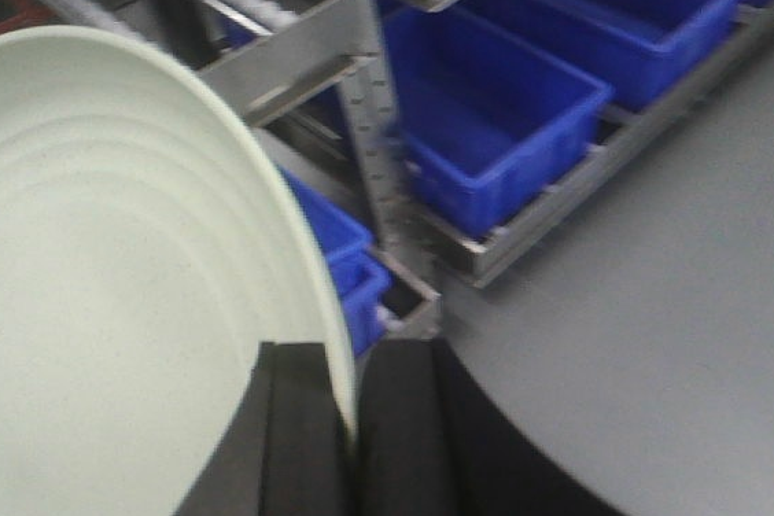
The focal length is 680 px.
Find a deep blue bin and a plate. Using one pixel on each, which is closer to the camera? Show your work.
Deep blue bin: at (497, 114), depth ≈ 155.9 cm
Plate: at (115, 246), depth ≈ 19.3 cm
Depths: 19.3 < 155.9
Answer: plate
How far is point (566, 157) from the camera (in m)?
1.410
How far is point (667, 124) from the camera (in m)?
1.648
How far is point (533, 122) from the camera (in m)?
1.553
